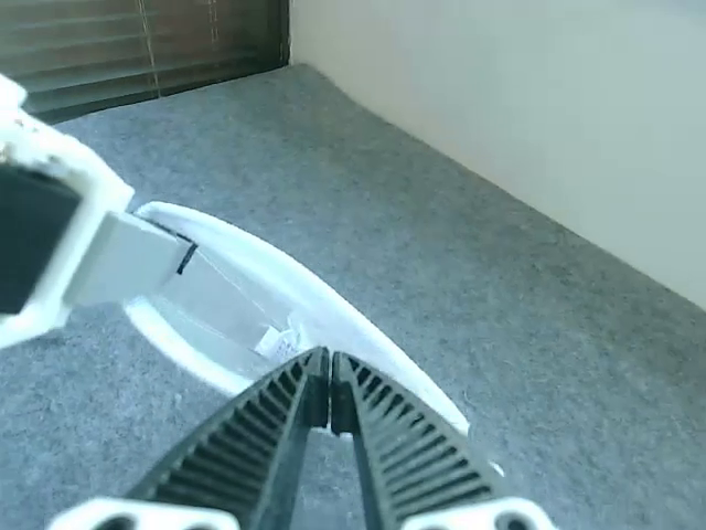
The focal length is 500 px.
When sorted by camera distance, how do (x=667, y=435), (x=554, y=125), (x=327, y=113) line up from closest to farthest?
(x=667, y=435) → (x=554, y=125) → (x=327, y=113)

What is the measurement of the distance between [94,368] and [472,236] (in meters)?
0.338

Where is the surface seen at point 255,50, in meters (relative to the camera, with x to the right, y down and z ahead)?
(-0.151, -0.295, 0.685)

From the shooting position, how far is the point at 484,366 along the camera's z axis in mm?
374

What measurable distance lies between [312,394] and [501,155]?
461 millimetres

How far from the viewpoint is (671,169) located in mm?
409

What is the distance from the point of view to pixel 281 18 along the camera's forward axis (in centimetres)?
67.1

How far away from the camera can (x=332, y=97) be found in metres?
0.666

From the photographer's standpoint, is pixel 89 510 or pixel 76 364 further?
pixel 76 364

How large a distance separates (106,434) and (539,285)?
35.4 cm

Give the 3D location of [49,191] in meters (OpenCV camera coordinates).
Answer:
(-0.062, -0.014, 0.097)

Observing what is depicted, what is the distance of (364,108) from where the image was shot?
653mm

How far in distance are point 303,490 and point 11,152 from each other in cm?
26.1

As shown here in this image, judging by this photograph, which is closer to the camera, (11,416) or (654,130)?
(11,416)

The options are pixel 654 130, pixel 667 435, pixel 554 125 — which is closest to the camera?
pixel 667 435

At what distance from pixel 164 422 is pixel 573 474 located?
0.264 m

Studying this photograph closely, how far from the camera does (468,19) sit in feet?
1.585

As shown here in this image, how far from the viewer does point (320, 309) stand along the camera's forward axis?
0.156m

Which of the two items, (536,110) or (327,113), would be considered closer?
(536,110)

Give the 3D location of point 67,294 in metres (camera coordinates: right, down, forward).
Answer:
(-0.068, 0.007, 0.115)

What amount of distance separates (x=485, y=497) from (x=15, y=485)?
31.6cm

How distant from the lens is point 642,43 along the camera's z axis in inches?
14.98

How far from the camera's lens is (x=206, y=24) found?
62.4 cm
